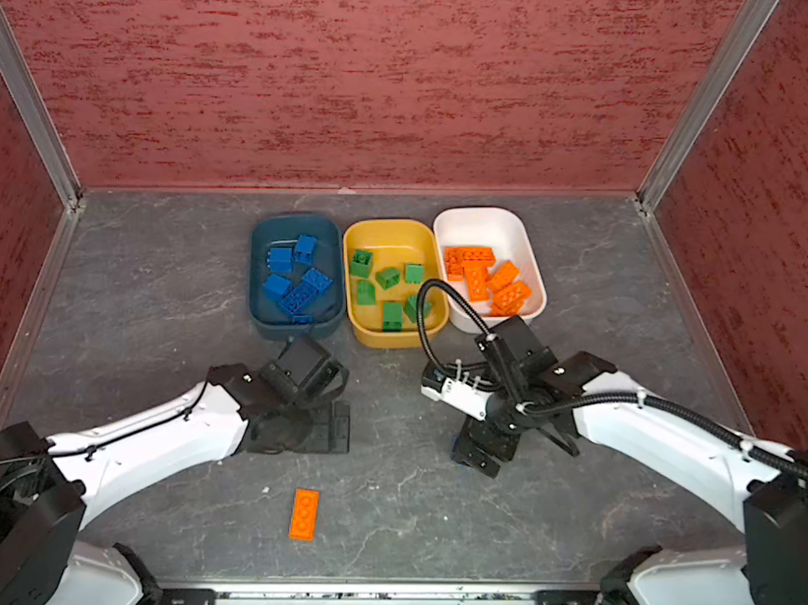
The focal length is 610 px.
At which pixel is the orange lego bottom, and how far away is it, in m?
(305, 507), 0.844 m
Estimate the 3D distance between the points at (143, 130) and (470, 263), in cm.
66.4
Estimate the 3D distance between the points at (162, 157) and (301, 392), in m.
0.709
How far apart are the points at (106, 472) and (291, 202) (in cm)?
81.0
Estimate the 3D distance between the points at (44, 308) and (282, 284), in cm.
43.5
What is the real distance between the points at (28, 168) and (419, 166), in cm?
74.8
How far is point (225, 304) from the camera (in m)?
1.072
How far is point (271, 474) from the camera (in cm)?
88.5
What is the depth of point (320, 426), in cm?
77.6
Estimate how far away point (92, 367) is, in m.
0.986
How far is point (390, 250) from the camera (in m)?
1.143
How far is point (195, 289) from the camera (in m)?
1.097
